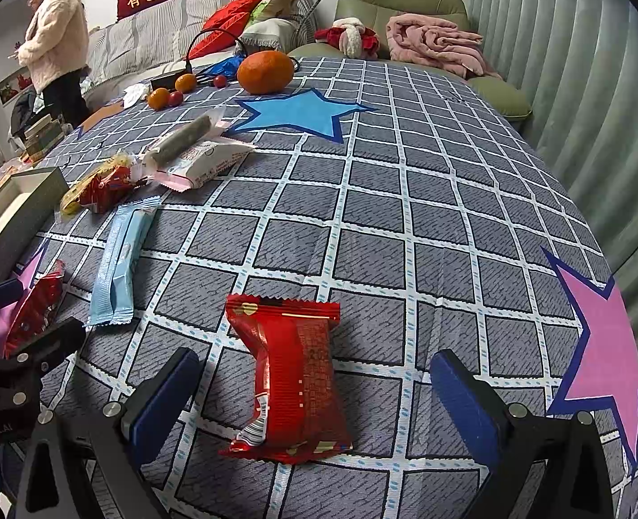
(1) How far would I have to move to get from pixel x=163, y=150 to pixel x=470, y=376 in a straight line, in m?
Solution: 0.231m
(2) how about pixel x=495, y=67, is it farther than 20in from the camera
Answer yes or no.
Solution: Yes
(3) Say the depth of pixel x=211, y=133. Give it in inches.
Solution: 8.3in
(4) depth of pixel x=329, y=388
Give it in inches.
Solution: 3.3in
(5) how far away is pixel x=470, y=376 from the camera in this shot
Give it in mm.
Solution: 79mm
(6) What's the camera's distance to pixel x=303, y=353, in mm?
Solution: 87mm
